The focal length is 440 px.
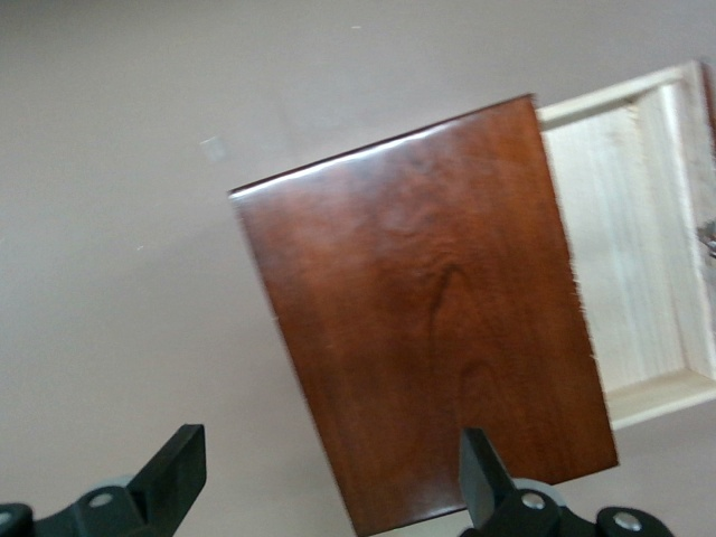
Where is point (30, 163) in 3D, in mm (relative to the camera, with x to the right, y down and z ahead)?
(-425, -141, 552)

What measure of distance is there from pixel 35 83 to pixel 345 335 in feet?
1.68

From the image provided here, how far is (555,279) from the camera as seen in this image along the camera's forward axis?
14.34 inches

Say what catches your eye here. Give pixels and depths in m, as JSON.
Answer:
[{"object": "pulled-out drawer", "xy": [637, 235], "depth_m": 0.452}, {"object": "box", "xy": [426, 302], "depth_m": 0.369}]

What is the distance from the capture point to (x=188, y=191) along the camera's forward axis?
55.8 cm

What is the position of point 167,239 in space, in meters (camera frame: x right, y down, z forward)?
(-0.256, -0.044, 0.569)

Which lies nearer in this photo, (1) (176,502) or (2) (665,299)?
(1) (176,502)

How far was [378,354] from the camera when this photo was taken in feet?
1.24

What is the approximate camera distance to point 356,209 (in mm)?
356

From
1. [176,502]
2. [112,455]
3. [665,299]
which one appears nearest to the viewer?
[176,502]

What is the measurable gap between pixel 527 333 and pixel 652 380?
8.61 inches

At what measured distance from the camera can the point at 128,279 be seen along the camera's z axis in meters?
0.58

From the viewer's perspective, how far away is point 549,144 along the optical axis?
434 millimetres

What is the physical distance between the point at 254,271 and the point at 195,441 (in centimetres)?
44.7

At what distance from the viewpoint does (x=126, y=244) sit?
57.0 centimetres

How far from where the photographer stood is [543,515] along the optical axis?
9.8 centimetres

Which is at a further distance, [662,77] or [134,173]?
[134,173]

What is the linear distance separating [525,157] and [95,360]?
23.65 inches
